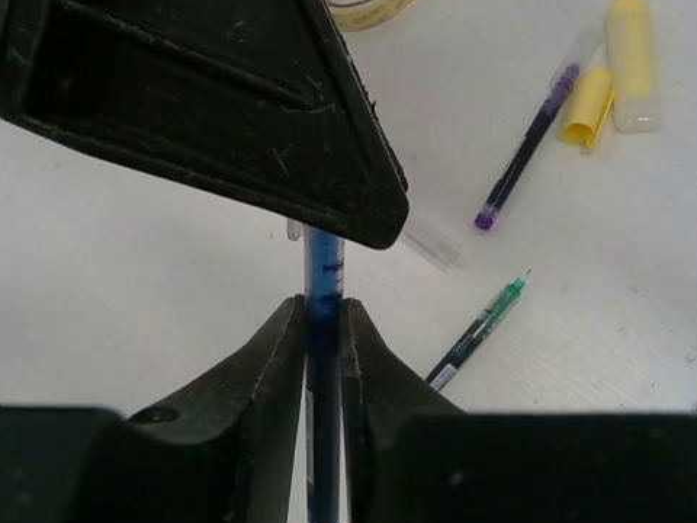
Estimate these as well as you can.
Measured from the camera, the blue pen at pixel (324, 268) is 13.8 cm away.
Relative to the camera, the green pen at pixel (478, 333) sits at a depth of 29.1 cm.
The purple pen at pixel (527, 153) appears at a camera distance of 31.8 cm.
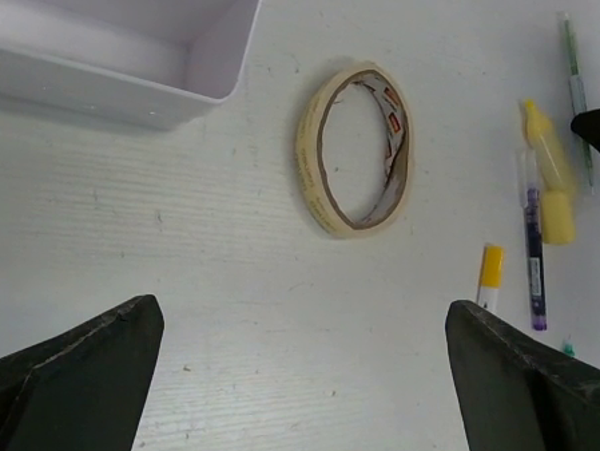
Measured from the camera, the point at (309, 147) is 30.0 cm away.
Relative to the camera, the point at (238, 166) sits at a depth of 29.7 cm.
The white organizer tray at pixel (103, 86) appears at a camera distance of 21.4 cm.
